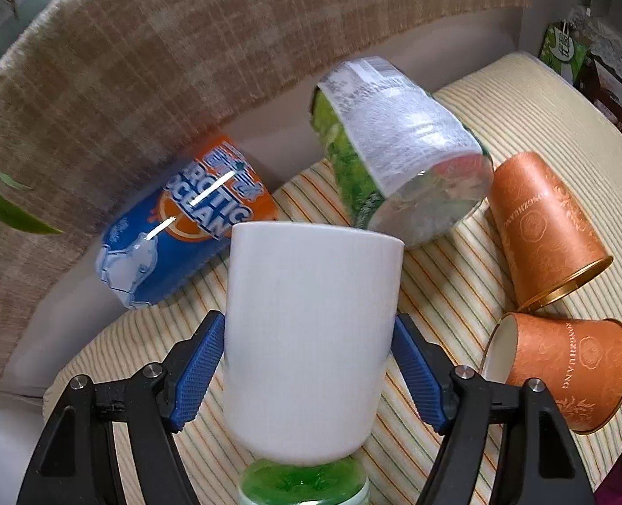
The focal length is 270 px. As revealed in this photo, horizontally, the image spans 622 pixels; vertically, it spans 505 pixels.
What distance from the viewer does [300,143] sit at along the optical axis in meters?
0.208

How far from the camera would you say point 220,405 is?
156mm

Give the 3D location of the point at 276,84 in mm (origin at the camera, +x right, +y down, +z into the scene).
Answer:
(-22, -110, 154)

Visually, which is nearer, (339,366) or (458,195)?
(339,366)

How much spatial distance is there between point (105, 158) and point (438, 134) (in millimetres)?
176

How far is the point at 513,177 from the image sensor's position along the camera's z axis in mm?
126

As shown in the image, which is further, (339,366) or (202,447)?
(202,447)

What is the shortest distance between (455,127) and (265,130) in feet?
0.423

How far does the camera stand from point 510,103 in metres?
0.199

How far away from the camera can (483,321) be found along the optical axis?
0.145m

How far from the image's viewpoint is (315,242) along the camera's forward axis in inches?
3.40

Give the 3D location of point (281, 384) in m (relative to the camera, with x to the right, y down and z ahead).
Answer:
(-0.010, 0.045, 0.085)

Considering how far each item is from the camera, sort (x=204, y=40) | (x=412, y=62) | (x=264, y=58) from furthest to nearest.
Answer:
(x=412, y=62) → (x=264, y=58) → (x=204, y=40)

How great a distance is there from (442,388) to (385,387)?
0.086 meters

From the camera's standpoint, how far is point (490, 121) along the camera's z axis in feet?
0.641

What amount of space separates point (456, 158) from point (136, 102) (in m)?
0.160

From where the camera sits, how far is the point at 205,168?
144 millimetres

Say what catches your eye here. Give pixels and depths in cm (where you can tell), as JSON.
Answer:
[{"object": "green-labelled canister", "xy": [393, 151], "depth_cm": 10.7}, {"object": "green-lidded jar", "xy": [304, 502]}, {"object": "plain white cup", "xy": [311, 338], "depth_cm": 8.5}, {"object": "blue-orange can", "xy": [184, 222], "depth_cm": 14.4}]
